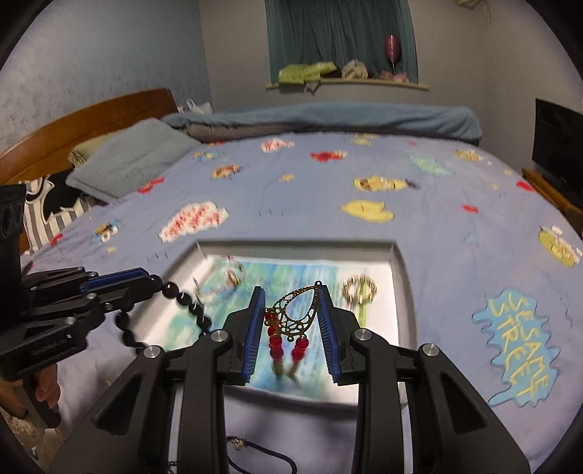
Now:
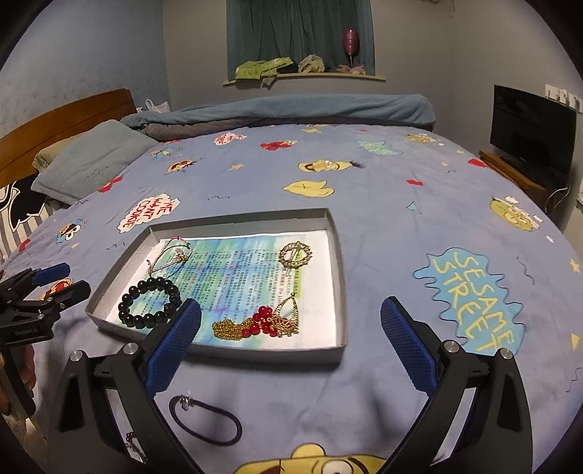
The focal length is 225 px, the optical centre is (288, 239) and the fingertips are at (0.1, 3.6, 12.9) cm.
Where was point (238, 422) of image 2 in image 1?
[294, 466]
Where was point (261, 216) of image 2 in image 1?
[324, 243]
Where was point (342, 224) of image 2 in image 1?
[407, 259]
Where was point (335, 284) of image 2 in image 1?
[401, 327]
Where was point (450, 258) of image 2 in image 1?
[505, 300]
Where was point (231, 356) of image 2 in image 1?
[289, 405]
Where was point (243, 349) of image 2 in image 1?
[302, 399]
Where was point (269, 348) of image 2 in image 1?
[331, 400]
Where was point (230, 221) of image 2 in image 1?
[288, 245]
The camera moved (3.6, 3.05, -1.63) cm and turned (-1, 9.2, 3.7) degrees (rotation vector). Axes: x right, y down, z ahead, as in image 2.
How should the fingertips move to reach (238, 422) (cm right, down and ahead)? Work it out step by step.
In image 1: (294, 466)
Lens distortion: too large to triangulate
Depth by eye ≈ 12.4 cm
Right of the camera ≈ -3.7 cm
Down from the camera ≈ 13.8 cm
Offset = (right, down, depth) − fingertips = (-3.7, 13.8, 12.4) − (0.1, 3.6, 12.9) = (-3.8, 10.2, -0.5) cm
Is that point where the fingertips would close? no
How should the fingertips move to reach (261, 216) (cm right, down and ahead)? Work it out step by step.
In image 1: (324, 243)
Lens distortion: small
Without the rotation = (324, 243) rotated by (1, -9.2, -3.7) degrees = (288, 238)
Shift in x = 288 − 261 = 27 px
Pixels from centre = 288 − 288 = 0 px
Depth = (focal length × move right − pixels from centre × move ahead) ÷ shift = (225 × 3.6 − 0 × (-1.63)) ÷ 27 = (810 − 0) ÷ 27 = 810 ÷ 27 = 30.0 cm
Right of the camera = (x − centre x) × depth ÷ focal length = (261 − 288) × 30.0 ÷ 225 = -3.6 cm
Down from the camera = (y − centre y) × depth ÷ focal length = (216 − 239) × 30.0 ÷ 225 = -3.1 cm
Offset = (right, down, depth) − fingertips = (-3.6, -3.1, 30.0) − (0.1, 3.6, 12.9) = (-3.7, -6.7, 17.1) cm
Is that point where the fingertips would close? no
